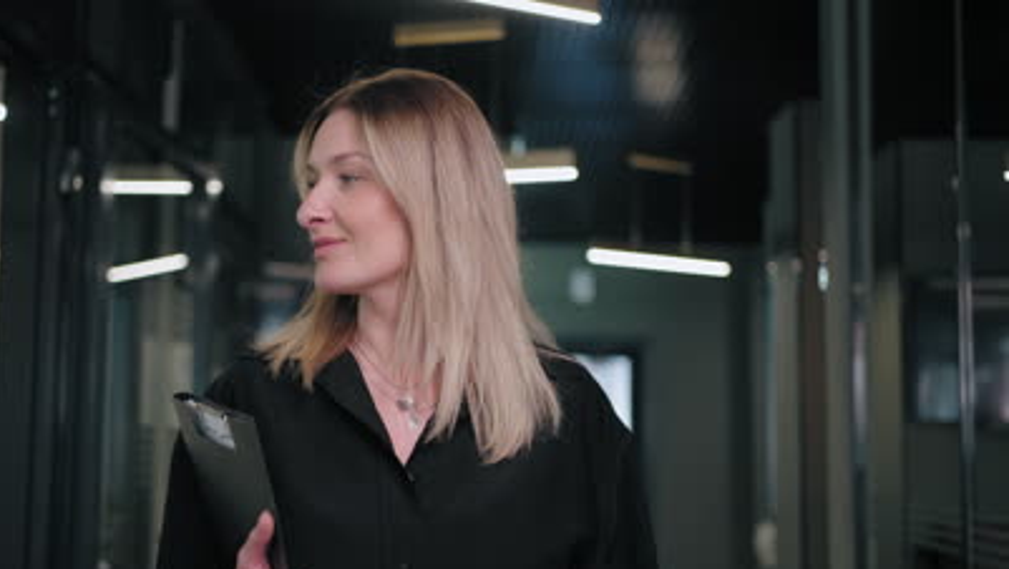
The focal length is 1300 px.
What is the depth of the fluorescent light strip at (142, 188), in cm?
477.7
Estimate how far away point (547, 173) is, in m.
7.117
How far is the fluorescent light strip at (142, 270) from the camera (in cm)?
474.6
